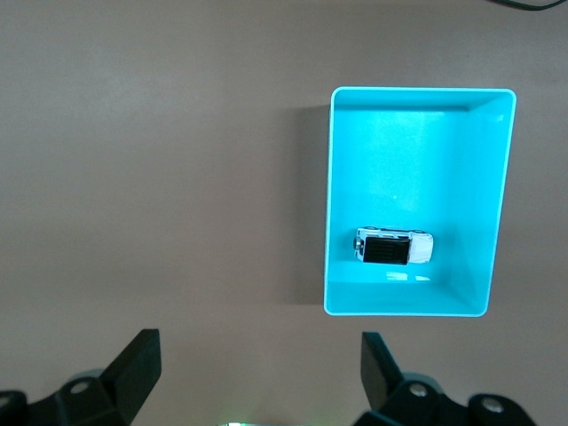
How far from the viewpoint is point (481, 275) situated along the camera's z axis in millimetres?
499

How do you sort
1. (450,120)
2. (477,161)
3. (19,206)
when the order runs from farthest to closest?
(19,206) > (450,120) > (477,161)

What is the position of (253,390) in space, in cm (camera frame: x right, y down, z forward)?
(-6.2, 33.3, 64.5)

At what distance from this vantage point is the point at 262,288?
23.84 inches

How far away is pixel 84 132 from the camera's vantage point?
55.9 centimetres

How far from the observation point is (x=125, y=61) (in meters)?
0.537

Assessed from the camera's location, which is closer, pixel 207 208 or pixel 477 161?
pixel 477 161

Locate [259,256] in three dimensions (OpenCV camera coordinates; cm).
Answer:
(-4.6, 7.3, 59.5)

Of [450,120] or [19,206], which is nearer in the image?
[450,120]

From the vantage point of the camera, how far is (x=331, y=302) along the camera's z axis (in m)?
0.540

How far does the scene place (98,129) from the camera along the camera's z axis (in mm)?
557

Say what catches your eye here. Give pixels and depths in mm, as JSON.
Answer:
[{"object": "cyan bin", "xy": [497, 196], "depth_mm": 458}]

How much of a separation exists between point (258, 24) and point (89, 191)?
389 mm

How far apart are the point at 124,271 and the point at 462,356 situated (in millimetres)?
630

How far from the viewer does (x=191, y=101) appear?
0.547m

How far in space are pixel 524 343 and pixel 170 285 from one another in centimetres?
64.7

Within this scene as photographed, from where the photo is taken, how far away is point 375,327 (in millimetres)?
616

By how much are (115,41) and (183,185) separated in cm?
24.4
